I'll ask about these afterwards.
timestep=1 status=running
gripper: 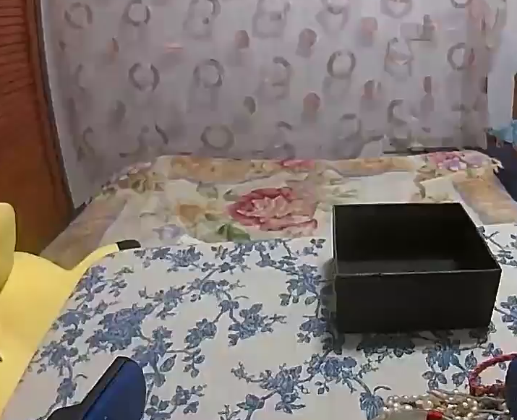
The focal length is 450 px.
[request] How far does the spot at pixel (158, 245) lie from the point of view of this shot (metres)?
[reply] 1.06 m
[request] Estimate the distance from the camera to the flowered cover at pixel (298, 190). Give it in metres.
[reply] 1.35 m
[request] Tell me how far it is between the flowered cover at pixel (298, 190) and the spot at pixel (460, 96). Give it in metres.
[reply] 1.29 m
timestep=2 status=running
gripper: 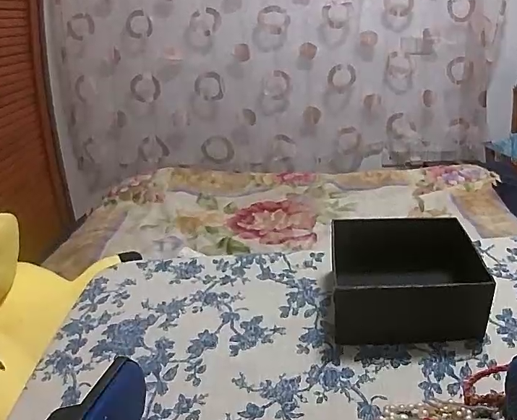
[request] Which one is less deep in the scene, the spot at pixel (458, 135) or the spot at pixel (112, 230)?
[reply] the spot at pixel (112, 230)
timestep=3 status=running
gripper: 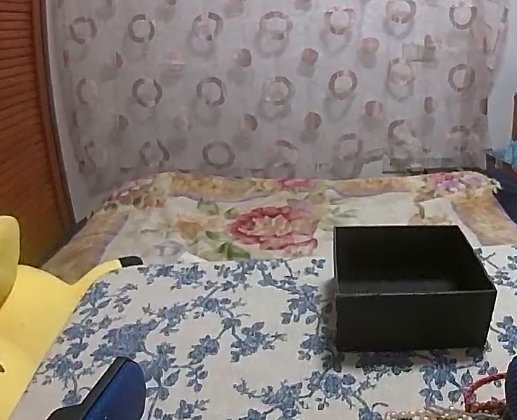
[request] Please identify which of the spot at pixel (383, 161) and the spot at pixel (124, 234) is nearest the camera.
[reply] the spot at pixel (124, 234)
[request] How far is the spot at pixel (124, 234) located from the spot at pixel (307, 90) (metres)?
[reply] 1.30 m
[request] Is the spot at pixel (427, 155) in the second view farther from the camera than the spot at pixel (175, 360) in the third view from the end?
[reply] yes
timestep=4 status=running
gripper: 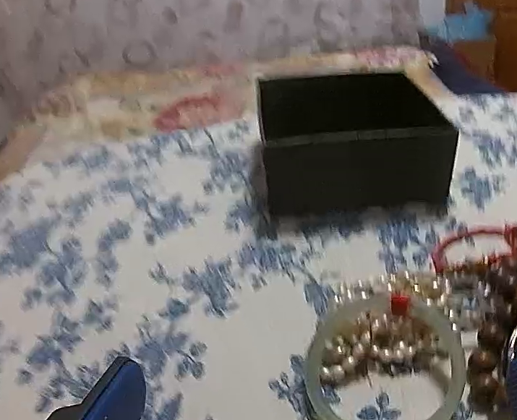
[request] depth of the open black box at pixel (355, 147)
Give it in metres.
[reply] 0.27 m
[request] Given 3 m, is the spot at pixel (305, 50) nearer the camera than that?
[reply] yes
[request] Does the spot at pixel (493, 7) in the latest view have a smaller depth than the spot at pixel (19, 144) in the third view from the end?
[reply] no
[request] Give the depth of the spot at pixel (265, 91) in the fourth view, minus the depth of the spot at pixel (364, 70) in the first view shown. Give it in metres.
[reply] -1.72 m
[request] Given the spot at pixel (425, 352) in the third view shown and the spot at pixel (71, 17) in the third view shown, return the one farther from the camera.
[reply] the spot at pixel (71, 17) in the third view shown
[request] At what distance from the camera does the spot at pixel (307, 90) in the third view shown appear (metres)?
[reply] 2.14 m
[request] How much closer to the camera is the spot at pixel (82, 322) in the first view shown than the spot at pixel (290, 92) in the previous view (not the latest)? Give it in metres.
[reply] 1.76 m
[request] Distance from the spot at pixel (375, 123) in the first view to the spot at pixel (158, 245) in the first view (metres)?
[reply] 1.51 m
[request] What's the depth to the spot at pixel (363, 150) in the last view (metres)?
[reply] 0.27 m
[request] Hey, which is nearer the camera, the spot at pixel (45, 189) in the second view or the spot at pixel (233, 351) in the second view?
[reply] the spot at pixel (233, 351) in the second view
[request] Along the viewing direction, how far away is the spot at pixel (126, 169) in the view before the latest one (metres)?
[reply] 2.29 m
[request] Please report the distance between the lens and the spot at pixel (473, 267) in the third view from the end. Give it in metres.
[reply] 0.36 m
